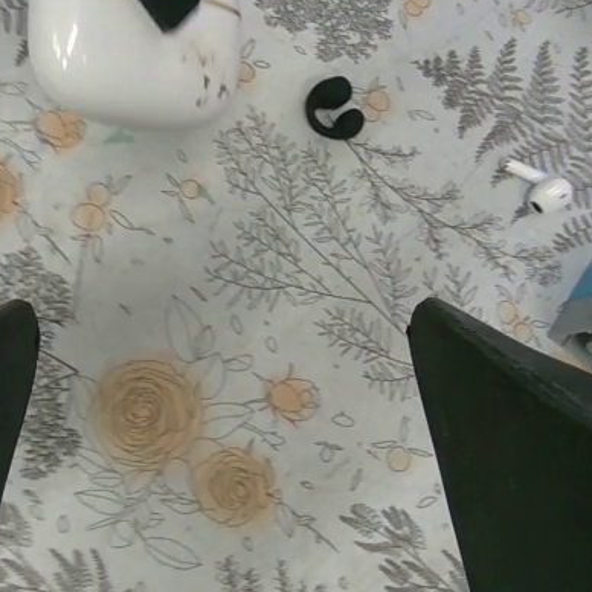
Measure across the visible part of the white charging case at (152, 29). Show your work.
Actual size ≈ 4.8 cm
Opposite edges: (28, 11), (238, 43)
Apparent size = sqrt((238 - 28)^2 + (43 - 11)^2) = 212 px
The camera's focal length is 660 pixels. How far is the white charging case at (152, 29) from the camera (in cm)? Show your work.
Distance = focal length * actual size / apparent size = 660 * 4.8 / 212 = 14.9 cm
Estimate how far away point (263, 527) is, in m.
0.238
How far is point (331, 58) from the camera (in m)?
0.293
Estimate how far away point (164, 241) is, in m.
0.260
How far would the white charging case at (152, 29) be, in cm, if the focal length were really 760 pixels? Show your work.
Distance = focal length * actual size / apparent size = 760 * 4.8 / 212 = 17.2 cm
